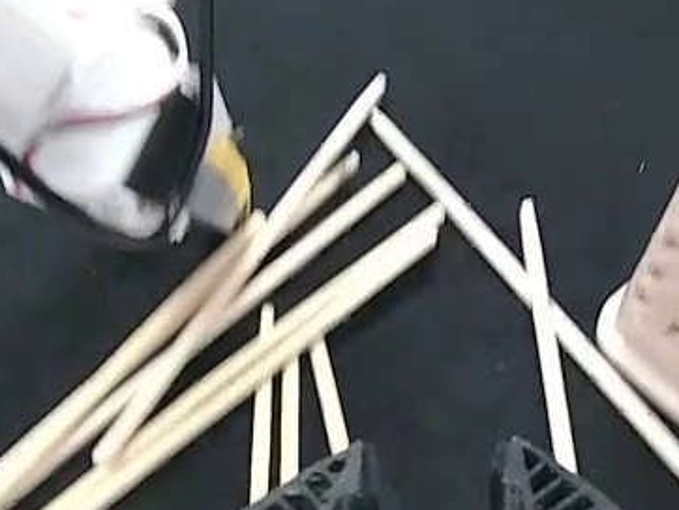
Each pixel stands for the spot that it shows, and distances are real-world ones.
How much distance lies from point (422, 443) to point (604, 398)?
0.207 feet

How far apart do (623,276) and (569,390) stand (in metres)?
0.050

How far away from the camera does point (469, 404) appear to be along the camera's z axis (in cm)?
27.1

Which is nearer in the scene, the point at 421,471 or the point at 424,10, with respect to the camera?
the point at 421,471

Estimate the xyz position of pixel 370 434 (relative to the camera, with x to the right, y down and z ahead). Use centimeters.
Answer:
(1.0, 5.6, 26.5)

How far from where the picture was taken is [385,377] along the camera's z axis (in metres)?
0.275

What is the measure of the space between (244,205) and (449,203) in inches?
2.88

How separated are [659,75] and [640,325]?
0.122 meters

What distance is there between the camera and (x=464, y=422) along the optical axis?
10.52 inches

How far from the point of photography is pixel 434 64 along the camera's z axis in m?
0.344

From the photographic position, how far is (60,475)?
0.848ft

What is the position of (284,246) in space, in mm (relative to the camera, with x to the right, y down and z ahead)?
(-19, -3, 300)

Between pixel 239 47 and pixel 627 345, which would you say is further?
pixel 239 47

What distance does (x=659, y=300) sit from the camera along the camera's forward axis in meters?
0.263

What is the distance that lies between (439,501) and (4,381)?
0.139m

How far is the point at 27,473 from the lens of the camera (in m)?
0.258

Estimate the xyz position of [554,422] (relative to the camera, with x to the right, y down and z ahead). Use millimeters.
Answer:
(69, 54, 266)

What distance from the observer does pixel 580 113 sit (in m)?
0.333

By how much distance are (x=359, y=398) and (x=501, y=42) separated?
0.549ft

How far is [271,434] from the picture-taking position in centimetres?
26.5

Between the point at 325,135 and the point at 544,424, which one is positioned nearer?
the point at 544,424
